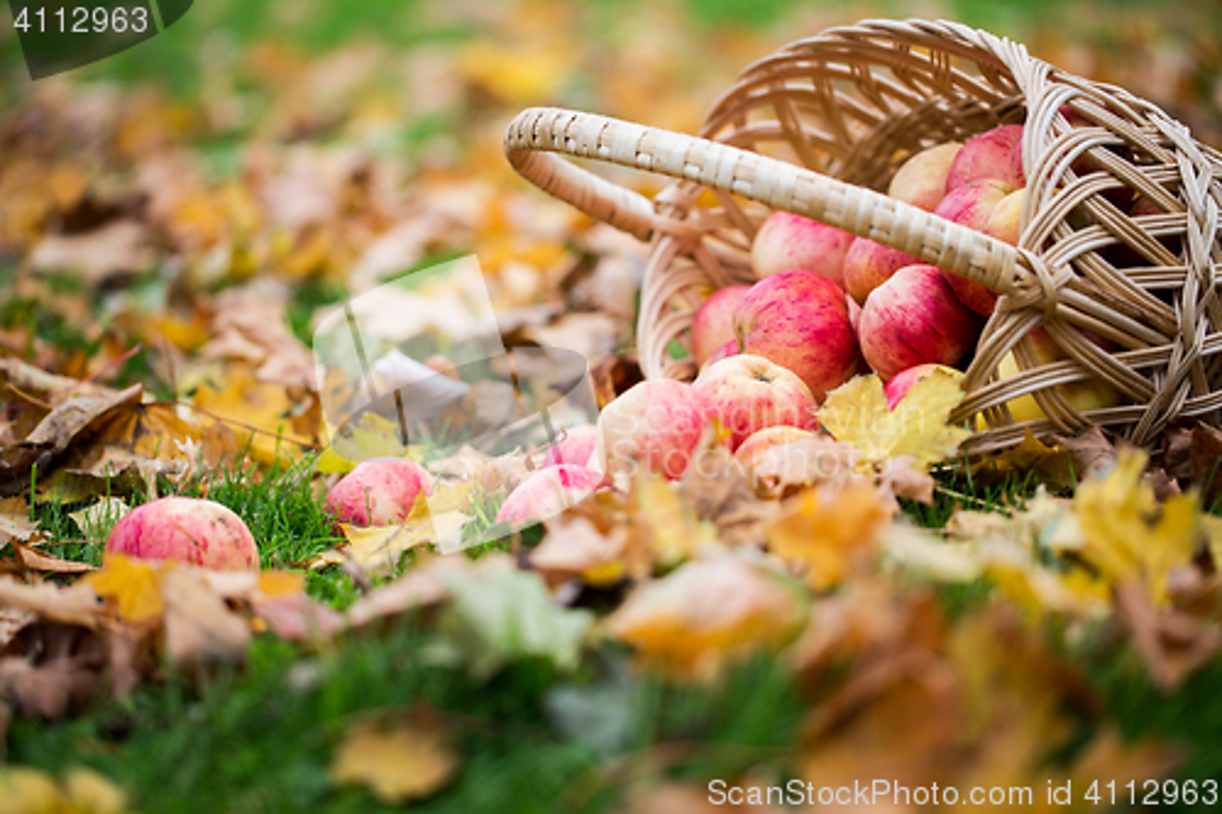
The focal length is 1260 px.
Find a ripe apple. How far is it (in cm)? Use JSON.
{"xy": [184, 534], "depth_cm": 63.2}
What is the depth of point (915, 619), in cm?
46.7
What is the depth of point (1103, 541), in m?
0.525
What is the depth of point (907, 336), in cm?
72.4
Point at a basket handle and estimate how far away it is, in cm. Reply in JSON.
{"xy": [741, 182], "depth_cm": 61.5}
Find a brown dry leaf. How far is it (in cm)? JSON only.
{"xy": [707, 614], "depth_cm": 47.8}
